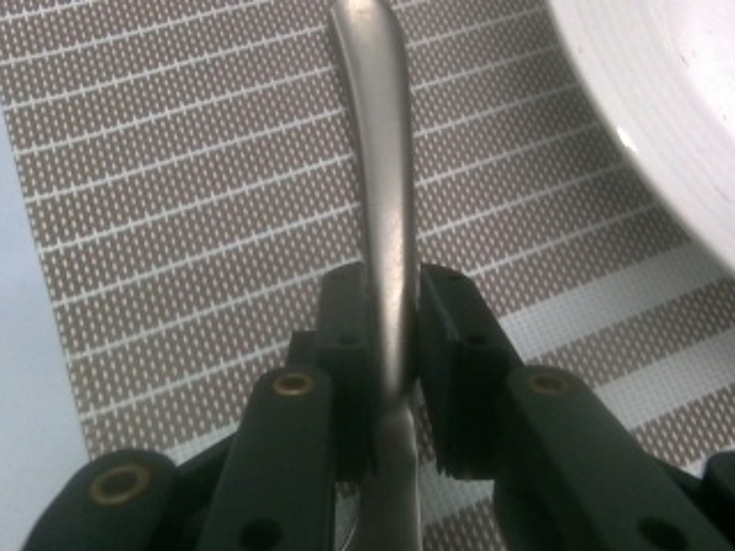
Tell me the distance from the viewpoint to the point at (304, 198).
A. 0.249 m
B. 0.119 m
C. 0.360 m
D. 0.172 m
=> B
Now determine: the point at (56, 262) or the point at (504, 150), which is farther from the camera?
A. the point at (56, 262)
B. the point at (504, 150)
=> B
How far off is the point at (731, 191) from whoever took this picture?
A. 0.022 m
B. 0.097 m
C. 0.046 m
D. 0.010 m
=> B
